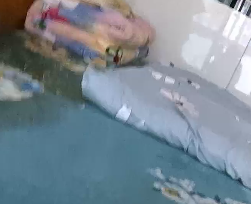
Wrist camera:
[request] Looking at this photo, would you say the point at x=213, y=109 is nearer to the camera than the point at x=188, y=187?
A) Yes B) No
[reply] B
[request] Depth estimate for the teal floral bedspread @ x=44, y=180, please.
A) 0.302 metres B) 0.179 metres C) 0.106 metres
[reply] A
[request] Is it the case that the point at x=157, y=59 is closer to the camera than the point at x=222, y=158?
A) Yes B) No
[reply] B
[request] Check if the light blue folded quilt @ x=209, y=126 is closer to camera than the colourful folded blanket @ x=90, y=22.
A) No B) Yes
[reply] B
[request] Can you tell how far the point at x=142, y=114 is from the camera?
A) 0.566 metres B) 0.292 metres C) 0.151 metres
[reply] A
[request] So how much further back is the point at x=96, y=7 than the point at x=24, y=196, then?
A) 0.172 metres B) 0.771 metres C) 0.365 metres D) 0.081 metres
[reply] B
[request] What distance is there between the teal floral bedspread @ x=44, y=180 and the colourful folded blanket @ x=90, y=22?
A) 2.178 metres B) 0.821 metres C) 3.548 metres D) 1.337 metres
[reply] B
